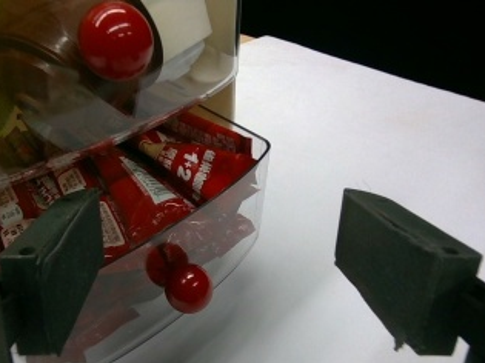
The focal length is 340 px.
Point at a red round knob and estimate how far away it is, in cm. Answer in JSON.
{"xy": [116, 34], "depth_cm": 7.6}
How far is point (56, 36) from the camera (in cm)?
8.6
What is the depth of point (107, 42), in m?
0.076
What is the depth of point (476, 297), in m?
0.063
